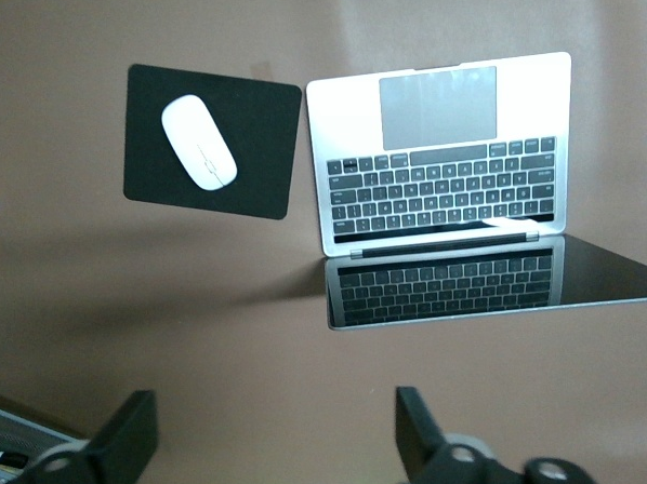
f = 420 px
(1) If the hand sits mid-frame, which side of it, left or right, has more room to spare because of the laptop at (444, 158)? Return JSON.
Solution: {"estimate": "left"}
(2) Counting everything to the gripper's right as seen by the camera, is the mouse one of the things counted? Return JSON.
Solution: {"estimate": "no"}
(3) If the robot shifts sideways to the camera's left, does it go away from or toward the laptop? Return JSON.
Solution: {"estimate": "away from"}
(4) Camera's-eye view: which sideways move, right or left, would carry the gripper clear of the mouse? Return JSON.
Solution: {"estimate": "right"}
